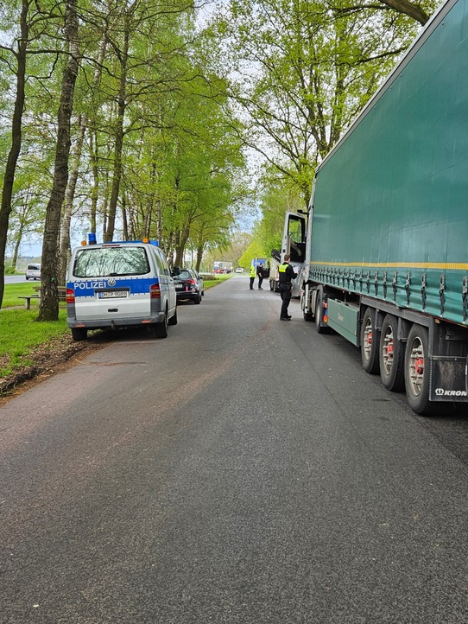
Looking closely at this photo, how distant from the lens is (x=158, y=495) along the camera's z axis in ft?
13.5

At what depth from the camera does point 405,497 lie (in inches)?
159

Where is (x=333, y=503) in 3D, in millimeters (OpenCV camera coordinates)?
(681, 1288, 3936)

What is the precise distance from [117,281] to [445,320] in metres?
7.89

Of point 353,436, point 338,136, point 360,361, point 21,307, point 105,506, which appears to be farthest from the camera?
point 338,136

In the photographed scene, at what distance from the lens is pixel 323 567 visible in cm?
312

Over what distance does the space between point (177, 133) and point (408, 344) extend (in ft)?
50.1

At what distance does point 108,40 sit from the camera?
13.7m

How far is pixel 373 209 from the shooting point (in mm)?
8692

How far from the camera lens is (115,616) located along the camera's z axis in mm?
2734

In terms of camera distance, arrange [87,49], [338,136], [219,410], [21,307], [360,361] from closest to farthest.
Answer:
[219,410]
[360,361]
[87,49]
[21,307]
[338,136]

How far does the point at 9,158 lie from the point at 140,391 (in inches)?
264

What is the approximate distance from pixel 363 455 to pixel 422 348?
182cm

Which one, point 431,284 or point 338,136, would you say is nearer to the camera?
point 431,284

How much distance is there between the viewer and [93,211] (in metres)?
24.7

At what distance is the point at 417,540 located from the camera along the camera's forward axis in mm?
3403

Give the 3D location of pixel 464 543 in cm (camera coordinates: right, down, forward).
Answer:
(135, 135, 337)

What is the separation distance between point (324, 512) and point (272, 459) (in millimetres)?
1059

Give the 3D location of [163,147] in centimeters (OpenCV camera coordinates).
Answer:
(-270, -640, 2225)

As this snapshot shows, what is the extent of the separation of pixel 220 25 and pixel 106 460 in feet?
74.0

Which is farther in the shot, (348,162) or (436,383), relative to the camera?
(348,162)

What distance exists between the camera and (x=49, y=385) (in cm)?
821

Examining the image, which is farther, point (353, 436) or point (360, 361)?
point (360, 361)
